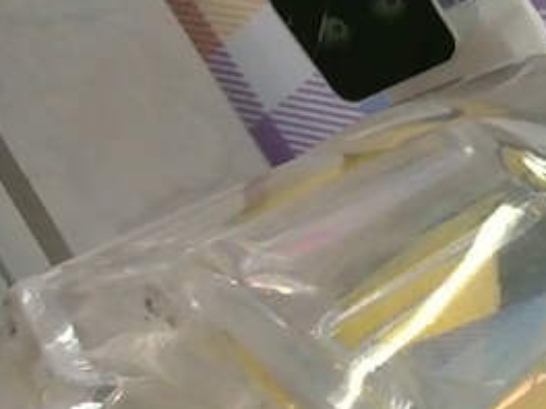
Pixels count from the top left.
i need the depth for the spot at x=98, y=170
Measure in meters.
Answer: About 0.598 m from the camera.
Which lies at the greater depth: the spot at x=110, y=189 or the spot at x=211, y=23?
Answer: The spot at x=211, y=23, I'd say.
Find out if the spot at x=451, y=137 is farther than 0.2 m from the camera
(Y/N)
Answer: N
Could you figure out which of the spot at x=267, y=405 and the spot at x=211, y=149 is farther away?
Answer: the spot at x=211, y=149
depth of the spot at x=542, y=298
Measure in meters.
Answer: Roughly 0.089 m from the viewpoint.
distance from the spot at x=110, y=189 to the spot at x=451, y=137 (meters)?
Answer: My estimate is 0.507 m.
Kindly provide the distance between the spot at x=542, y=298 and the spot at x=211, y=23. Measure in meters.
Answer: About 0.807 m apart.
